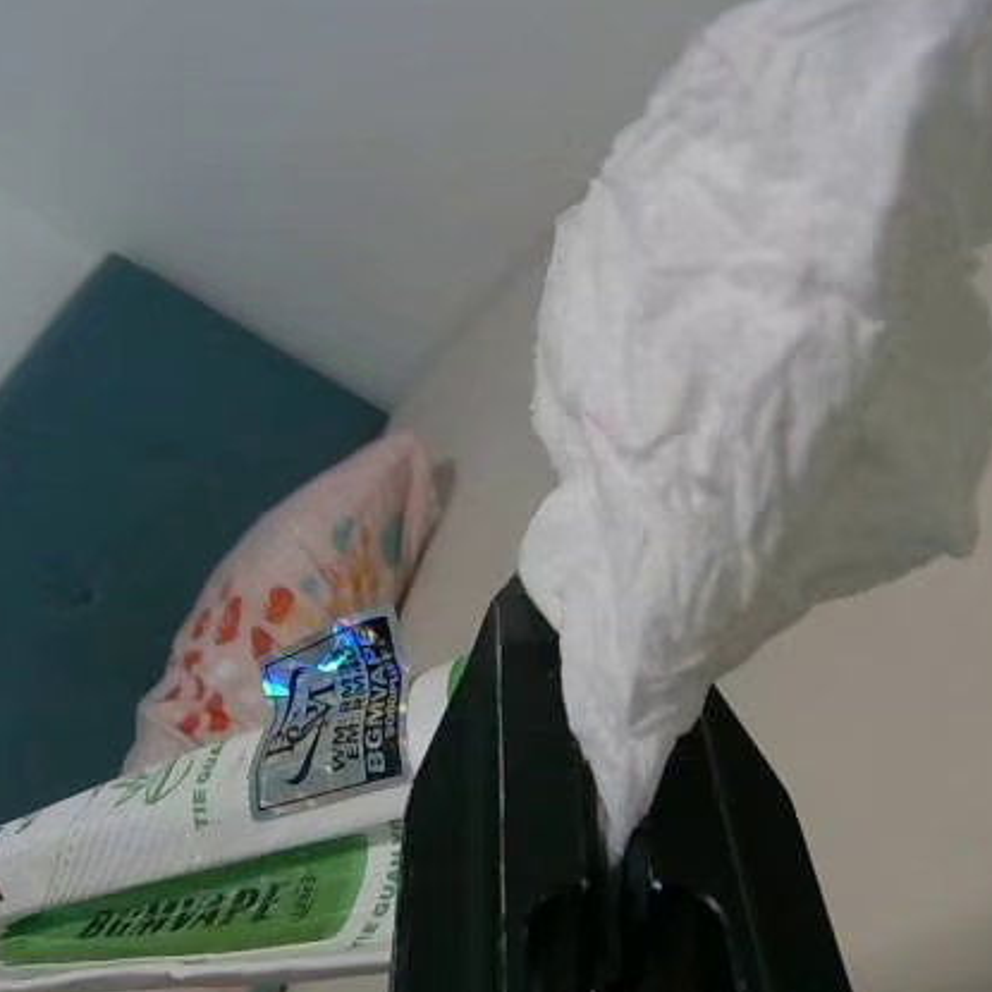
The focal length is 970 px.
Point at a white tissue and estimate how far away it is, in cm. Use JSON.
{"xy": [763, 402], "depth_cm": 6.7}
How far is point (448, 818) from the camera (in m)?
0.070
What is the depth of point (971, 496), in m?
0.075
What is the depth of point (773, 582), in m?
0.069
